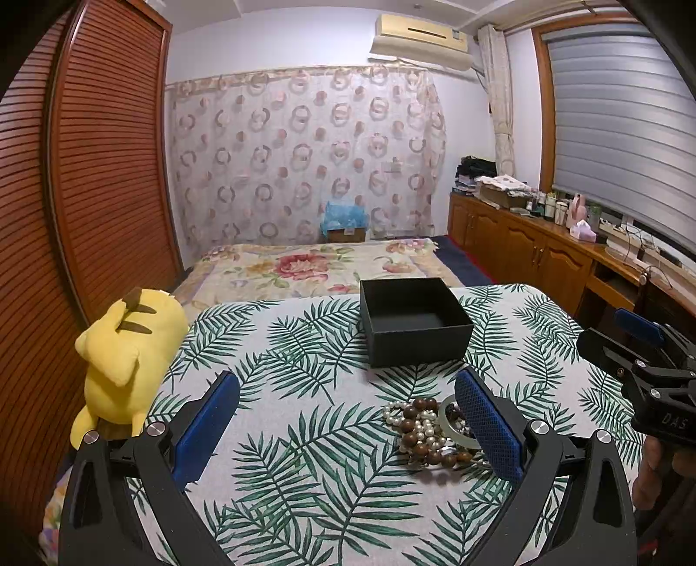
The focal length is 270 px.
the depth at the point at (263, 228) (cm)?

~211 cm.

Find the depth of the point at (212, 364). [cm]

~32 cm.

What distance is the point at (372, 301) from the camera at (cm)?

~41 cm.

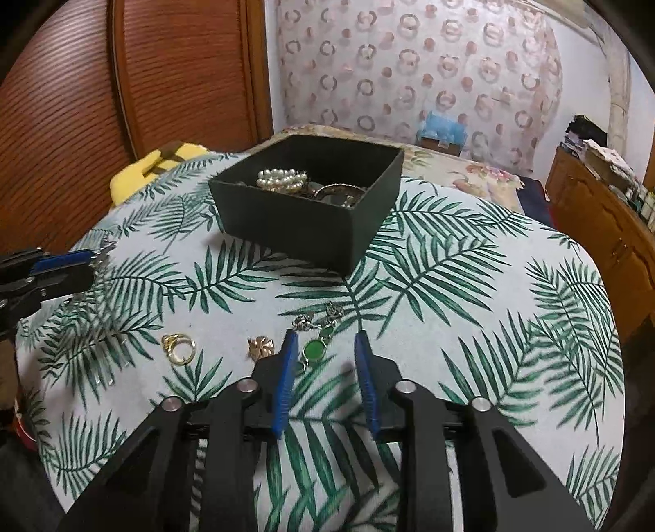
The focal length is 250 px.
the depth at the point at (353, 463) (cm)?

~10 cm.

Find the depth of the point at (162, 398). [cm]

~12 cm.

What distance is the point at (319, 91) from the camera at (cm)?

~172 cm.

